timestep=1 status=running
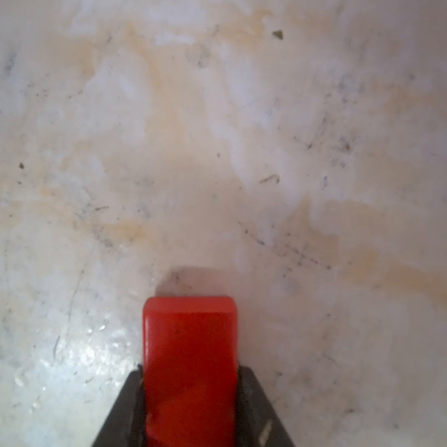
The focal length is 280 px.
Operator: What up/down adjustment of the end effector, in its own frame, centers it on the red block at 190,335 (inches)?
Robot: Up: 1.0 inches
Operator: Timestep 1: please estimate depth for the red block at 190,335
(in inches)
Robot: ~3.3 inches
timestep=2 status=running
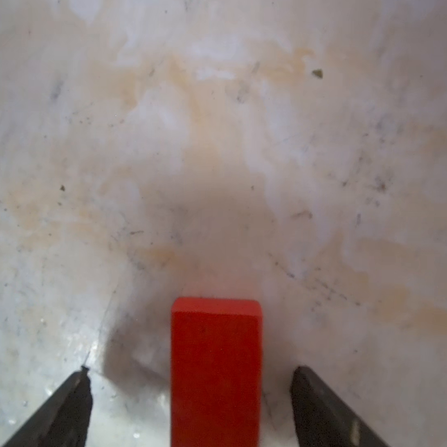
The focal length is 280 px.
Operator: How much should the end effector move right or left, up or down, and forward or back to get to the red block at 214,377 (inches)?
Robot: Right: 0.3 inches, up: 0.4 inches and back: 0.1 inches
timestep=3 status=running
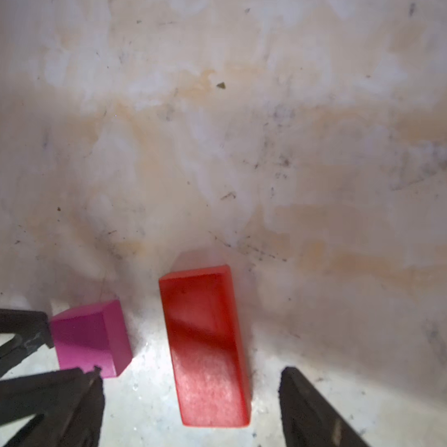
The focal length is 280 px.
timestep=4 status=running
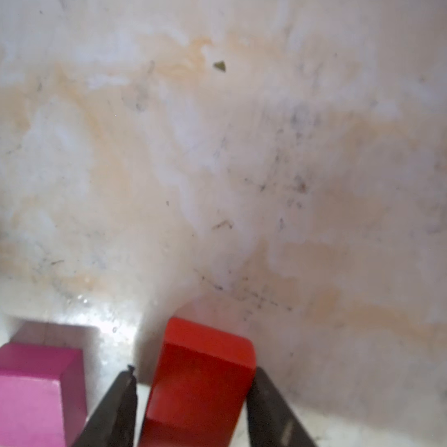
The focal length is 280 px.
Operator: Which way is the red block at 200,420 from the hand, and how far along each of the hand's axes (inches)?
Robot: Right: 0.2 inches, down: 0.0 inches and back: 0.3 inches
